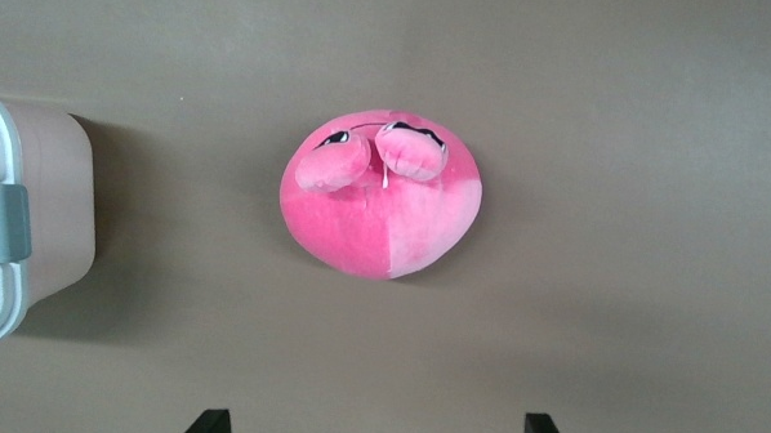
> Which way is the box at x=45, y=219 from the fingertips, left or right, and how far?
Left 32.6 cm
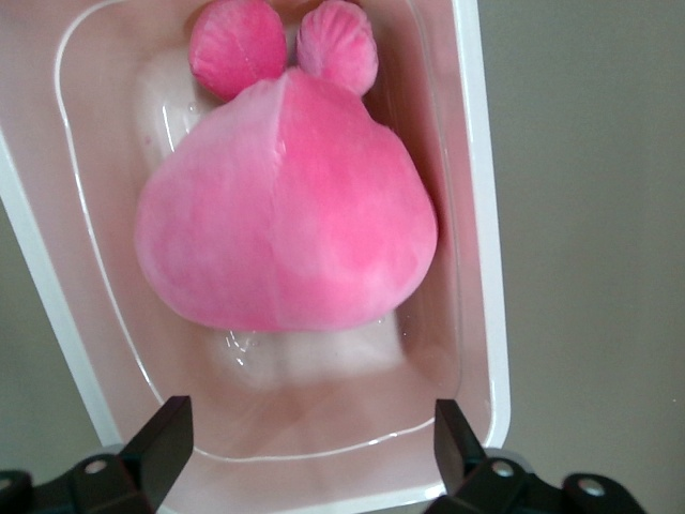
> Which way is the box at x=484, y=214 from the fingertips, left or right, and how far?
Right 8.3 cm
